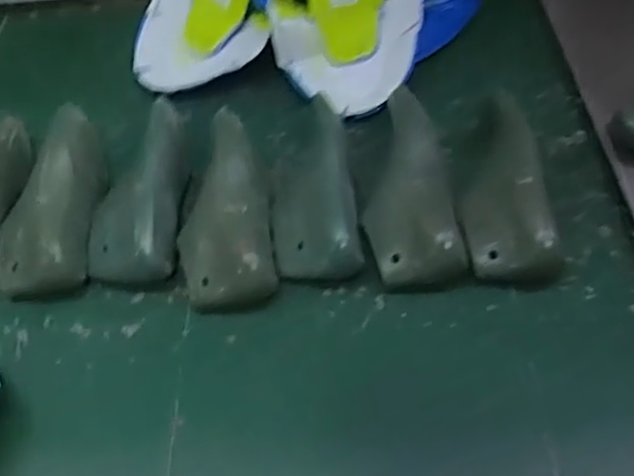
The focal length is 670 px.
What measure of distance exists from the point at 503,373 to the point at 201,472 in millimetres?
271

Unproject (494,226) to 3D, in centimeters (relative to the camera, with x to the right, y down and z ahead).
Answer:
(16.6, -1.1, 63.1)

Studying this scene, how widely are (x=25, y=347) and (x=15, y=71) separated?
42.9cm

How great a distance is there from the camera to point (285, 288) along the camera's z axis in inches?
25.79

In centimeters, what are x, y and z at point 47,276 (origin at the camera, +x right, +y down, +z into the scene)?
(-25.8, 3.7, 63.7)

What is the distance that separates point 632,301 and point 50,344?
1.776 ft

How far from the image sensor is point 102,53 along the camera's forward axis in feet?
2.927

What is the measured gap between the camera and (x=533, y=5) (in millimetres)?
859

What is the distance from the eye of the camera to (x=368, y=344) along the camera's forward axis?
0.622 m

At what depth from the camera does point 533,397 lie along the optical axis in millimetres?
574

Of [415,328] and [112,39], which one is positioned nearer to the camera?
[415,328]

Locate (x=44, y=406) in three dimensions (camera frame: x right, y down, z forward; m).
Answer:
(-0.242, 0.149, 0.591)

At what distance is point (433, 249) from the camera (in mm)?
629

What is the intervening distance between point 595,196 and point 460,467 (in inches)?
11.89

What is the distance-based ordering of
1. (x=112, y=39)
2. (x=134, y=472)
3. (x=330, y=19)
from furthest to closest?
(x=112, y=39), (x=330, y=19), (x=134, y=472)

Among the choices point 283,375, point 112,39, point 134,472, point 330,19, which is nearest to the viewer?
point 134,472

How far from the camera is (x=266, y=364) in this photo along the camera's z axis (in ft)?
2.025

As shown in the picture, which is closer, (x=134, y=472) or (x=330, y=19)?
(x=134, y=472)

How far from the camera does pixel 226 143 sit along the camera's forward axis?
0.687 metres

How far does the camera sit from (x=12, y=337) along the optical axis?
63.9 cm

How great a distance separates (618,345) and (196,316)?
0.384m

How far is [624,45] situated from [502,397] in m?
0.630

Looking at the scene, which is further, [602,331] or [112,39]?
[112,39]
